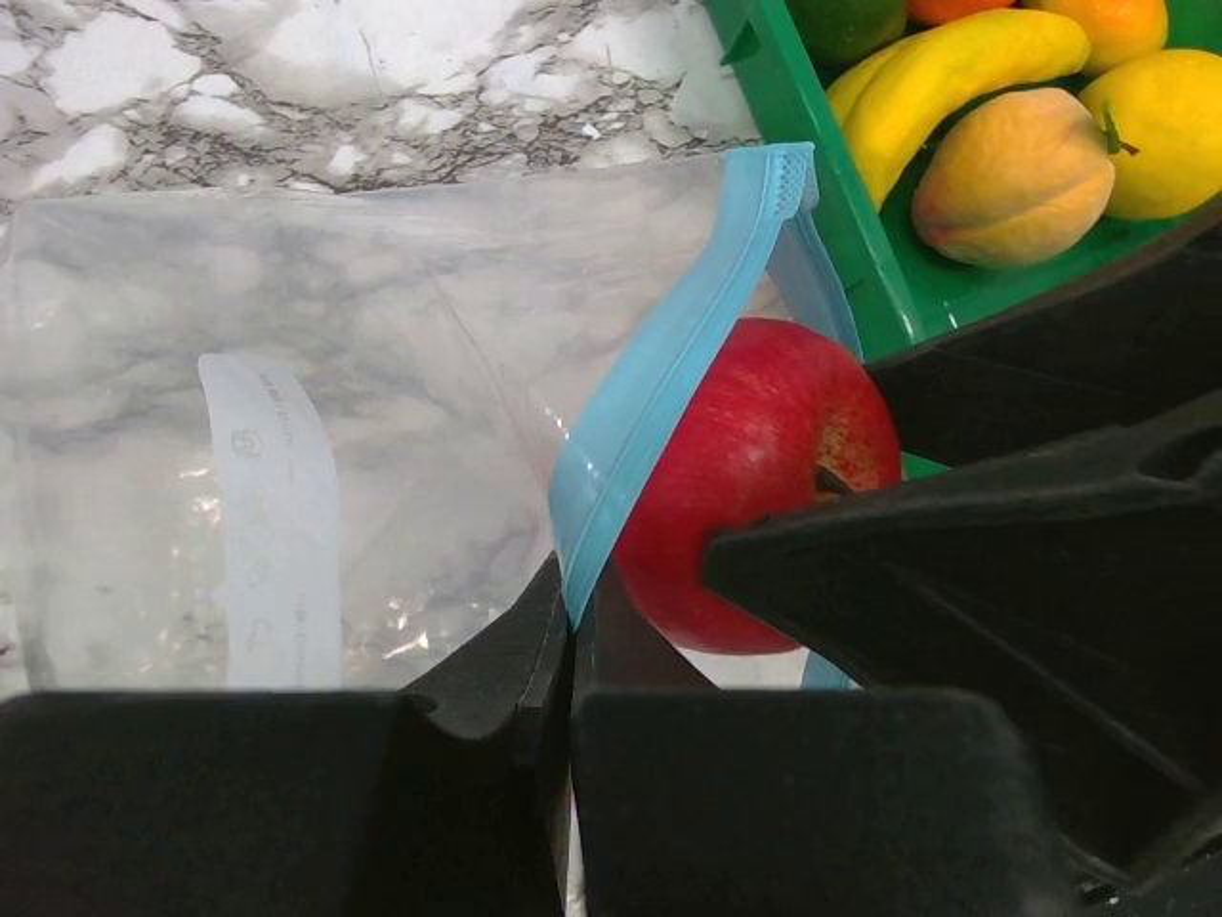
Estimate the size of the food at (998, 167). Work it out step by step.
True size ~ 7.5 cm
Opposite edges: (956, 126), (1074, 243)
Size in the image = sqrt((1074 - 956)**2 + (243 - 126)**2) = 166 px
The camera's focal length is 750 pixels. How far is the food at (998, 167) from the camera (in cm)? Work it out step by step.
Distance from the camera = focal length * true size / size in the image = 750 * 7.5 / 166 = 33.9 cm
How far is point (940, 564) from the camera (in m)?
0.112
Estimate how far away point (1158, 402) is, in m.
0.150
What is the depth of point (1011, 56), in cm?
32.2
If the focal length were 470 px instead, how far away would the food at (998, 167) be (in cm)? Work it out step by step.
Distance from the camera = focal length * true size / size in the image = 470 * 7.5 / 166 = 21.2 cm
